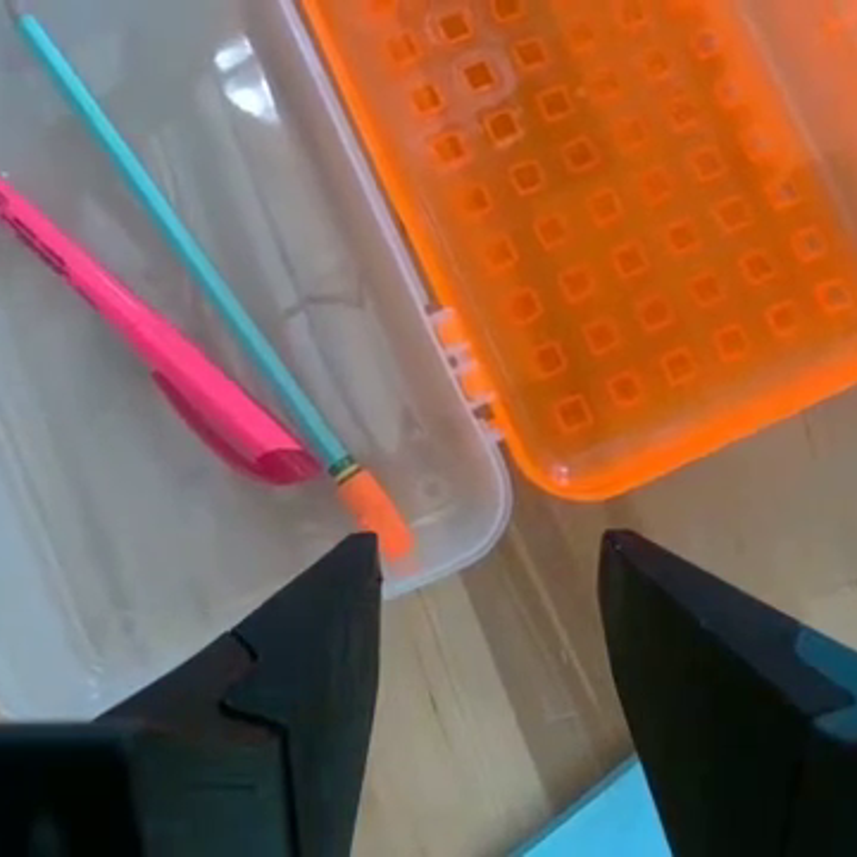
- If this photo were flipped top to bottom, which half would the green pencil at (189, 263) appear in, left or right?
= left
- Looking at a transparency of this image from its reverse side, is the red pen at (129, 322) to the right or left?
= right
